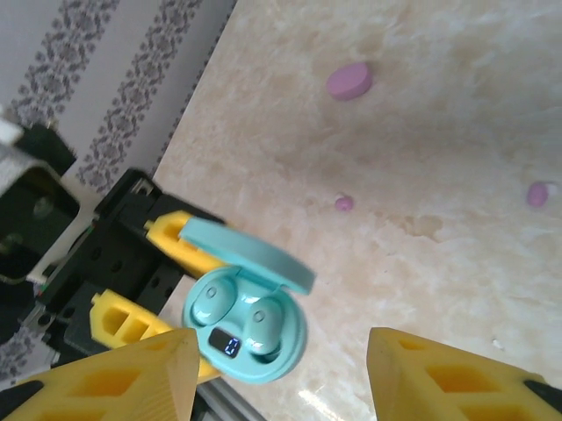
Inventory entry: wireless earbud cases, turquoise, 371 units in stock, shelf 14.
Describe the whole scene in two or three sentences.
A robot with yellow and black gripper fingers holds a round turquoise earbud case above a beige marbled surface. A few small pink-purple items are scattered on the surface. A strip of pale fabric with grey ornamental bands is visible at the upper left.
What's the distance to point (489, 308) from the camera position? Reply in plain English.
Roughly 318 mm.
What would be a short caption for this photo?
Robot gripper holding a turquoise earbud case
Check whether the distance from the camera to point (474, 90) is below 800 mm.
yes
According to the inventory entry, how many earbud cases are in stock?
371 units
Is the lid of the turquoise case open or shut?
Open
